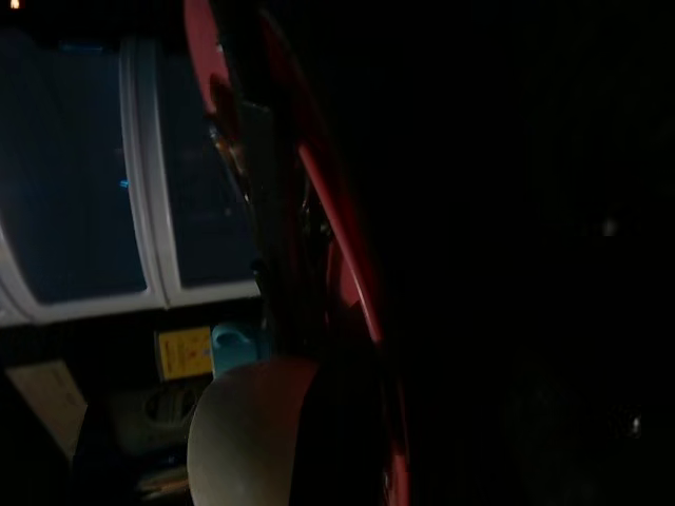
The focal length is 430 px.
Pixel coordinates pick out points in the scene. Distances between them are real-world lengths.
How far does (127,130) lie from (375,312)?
14.62 inches

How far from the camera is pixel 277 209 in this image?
0.303 feet

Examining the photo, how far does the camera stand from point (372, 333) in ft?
0.256

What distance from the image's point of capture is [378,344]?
0.077m

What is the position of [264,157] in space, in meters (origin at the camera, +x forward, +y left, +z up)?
(0.084, 0.015, 0.018)

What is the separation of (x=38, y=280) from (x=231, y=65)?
347 millimetres

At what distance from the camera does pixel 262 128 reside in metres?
0.080

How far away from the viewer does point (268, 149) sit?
82 mm

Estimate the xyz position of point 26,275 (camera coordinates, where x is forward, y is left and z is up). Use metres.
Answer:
(0.339, 0.250, -0.021)

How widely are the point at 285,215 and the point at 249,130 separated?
0.020 m

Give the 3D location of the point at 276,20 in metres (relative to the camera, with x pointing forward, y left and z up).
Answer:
(0.078, 0.012, 0.042)

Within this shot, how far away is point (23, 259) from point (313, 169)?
369 mm

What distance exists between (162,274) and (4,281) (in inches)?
4.45

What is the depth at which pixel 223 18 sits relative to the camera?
0.076 metres

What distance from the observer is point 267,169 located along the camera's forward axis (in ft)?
0.282

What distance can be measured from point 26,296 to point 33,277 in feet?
0.066

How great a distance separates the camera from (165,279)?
356mm

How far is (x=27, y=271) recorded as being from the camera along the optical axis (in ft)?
1.121
